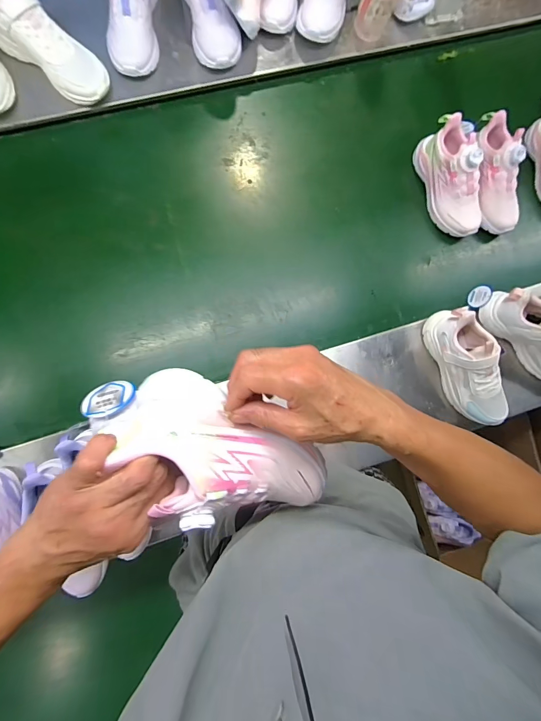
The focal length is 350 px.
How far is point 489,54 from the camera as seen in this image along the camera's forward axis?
2.687 feet

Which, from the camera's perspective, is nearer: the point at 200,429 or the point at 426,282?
the point at 200,429

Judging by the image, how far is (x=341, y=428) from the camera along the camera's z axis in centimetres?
28.2

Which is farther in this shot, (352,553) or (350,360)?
(350,360)

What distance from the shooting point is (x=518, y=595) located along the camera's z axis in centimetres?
25.0

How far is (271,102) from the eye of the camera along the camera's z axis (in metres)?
0.742

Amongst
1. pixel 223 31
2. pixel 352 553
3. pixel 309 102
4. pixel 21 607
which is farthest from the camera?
pixel 309 102

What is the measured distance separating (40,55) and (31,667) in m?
2.279

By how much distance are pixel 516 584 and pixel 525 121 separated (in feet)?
3.194

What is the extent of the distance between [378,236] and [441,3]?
0.515m

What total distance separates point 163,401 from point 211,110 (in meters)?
0.693

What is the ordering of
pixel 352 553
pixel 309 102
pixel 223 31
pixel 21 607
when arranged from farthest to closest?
pixel 309 102 > pixel 223 31 > pixel 352 553 > pixel 21 607

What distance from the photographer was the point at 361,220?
0.739 m

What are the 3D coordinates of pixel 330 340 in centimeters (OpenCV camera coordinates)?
(12.1, -4.1, 71.1)

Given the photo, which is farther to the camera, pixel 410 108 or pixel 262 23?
pixel 410 108

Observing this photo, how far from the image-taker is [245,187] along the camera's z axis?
0.726 meters

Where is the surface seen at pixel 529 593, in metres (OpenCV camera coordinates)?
(0.182, 0.164, 0.247)

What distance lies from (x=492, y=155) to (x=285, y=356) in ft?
2.331

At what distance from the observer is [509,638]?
0.223 meters

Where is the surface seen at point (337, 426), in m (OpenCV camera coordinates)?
(0.054, 0.053, 0.281)

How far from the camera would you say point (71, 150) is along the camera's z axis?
2.200ft

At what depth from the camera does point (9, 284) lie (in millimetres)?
657

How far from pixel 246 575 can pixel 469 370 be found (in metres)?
0.532
